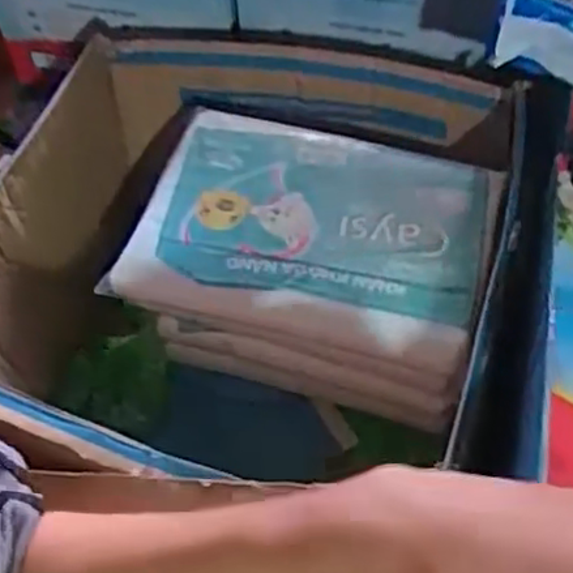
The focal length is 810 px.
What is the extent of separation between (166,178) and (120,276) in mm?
100

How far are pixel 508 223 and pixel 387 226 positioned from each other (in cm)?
10.2

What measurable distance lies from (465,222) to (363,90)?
18.5 centimetres

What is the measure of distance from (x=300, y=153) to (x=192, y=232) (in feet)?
0.41

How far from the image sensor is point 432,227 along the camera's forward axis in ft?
2.23

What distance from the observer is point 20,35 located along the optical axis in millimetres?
960

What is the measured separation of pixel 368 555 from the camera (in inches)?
11.33

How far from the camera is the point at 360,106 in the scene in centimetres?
79.9

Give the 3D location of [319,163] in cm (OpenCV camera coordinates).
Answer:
(3.0, -10.7, 72.7)

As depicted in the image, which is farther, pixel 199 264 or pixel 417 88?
pixel 417 88

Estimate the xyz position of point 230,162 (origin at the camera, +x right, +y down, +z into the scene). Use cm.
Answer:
(-4.8, -10.8, 73.4)

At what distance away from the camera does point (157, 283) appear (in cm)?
67.1

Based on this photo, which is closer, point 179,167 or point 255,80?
point 179,167

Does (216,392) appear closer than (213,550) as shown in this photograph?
No

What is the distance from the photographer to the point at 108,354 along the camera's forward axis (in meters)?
0.89

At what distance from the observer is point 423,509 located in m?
0.29

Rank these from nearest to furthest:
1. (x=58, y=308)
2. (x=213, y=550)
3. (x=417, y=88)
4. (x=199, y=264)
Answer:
(x=213, y=550) → (x=199, y=264) → (x=417, y=88) → (x=58, y=308)

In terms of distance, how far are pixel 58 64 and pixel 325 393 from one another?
1.634 ft

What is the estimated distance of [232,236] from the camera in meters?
0.69

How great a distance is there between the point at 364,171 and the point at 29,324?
14.91 inches

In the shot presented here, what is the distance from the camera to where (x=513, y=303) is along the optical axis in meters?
0.60

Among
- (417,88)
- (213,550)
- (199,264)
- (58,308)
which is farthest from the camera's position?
(58,308)

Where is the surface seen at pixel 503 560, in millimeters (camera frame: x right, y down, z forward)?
(71, 90, 255)
